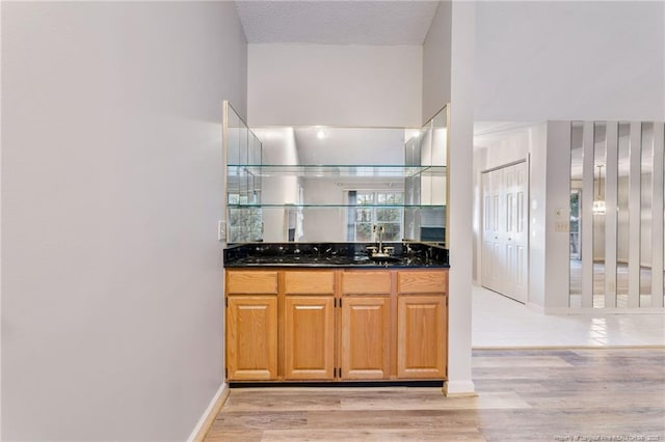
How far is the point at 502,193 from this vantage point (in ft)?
18.4

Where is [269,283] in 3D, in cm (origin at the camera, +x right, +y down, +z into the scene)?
(-44, 44, 246)

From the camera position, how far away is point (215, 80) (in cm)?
225

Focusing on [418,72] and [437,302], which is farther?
[418,72]

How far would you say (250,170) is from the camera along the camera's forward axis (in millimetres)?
2965

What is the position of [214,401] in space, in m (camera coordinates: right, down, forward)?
(-0.74, 1.14, 2.21)

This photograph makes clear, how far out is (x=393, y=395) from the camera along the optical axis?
242 cm

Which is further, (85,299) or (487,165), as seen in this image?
(487,165)

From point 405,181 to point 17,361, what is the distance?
2751 mm

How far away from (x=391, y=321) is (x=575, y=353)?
2.01 meters

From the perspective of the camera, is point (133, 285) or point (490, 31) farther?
point (490, 31)

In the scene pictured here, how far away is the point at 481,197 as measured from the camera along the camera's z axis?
6.26 m

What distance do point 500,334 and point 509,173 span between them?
2742mm

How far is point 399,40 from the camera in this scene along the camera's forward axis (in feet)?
10.2

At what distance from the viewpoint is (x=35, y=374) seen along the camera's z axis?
2.91 ft

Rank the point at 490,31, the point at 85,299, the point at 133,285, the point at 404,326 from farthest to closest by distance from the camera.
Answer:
the point at 490,31
the point at 404,326
the point at 133,285
the point at 85,299

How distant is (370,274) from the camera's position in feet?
8.04

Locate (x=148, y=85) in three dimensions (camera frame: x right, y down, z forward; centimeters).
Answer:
(-73, -54, 140)

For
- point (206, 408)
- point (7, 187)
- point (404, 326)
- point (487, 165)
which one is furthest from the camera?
point (487, 165)

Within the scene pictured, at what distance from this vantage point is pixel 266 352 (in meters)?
2.45

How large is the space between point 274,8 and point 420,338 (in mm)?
2671

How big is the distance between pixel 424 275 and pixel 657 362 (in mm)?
2347

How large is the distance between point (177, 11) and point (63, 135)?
1.04m
